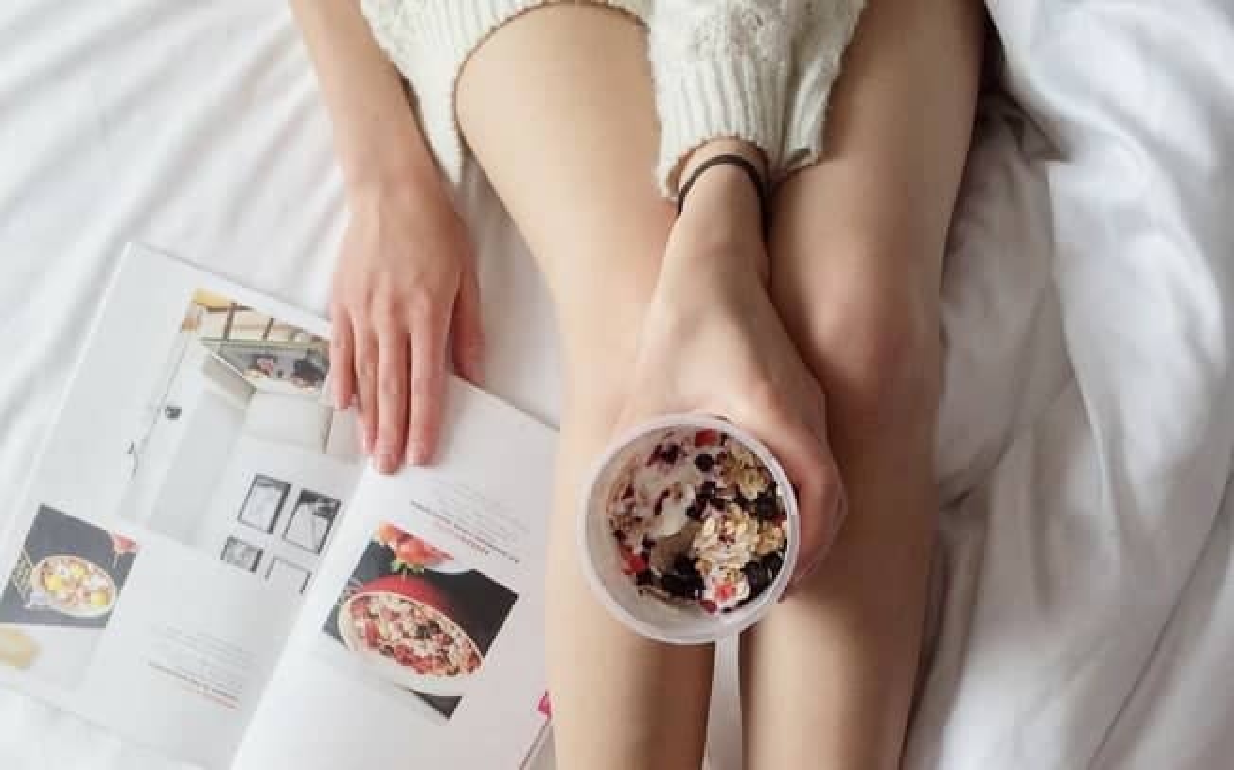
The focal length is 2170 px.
What's the grasp width for the white plastic cup? Tell me briefly.
Answer:
Around 10.4 cm, I'd say.
Give me the range from the camera to the white plastic cup. Tell me briefly.
Answer:
102.6 cm from the camera.
